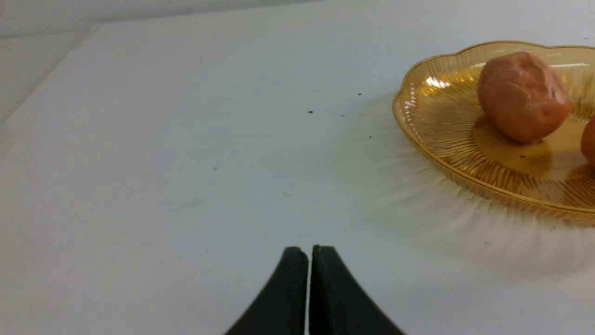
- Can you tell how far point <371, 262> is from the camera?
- 0.285 m
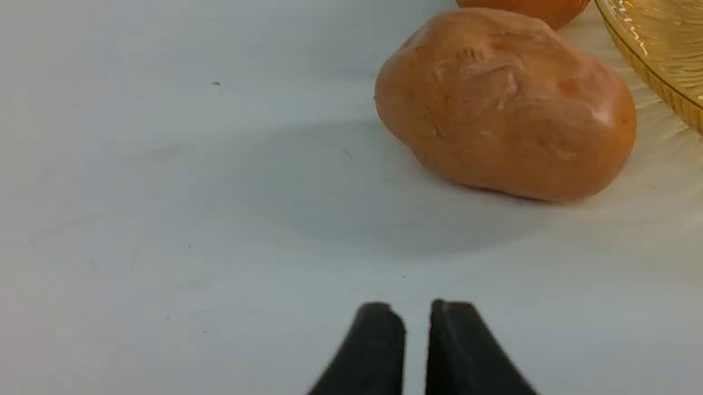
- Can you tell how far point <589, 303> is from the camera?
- 0.269 m
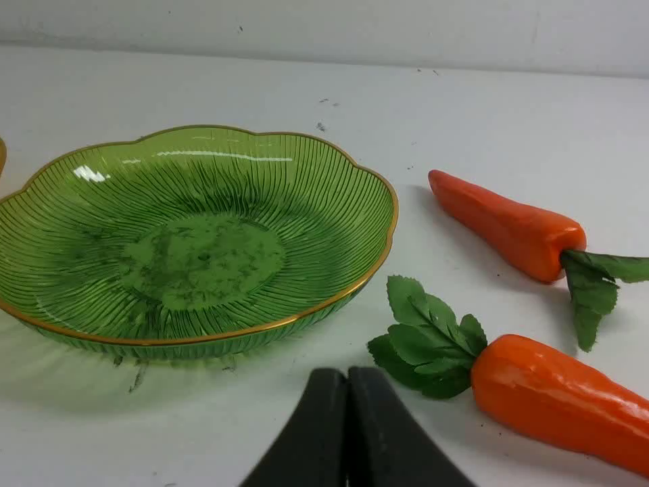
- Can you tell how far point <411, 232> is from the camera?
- 0.435 m
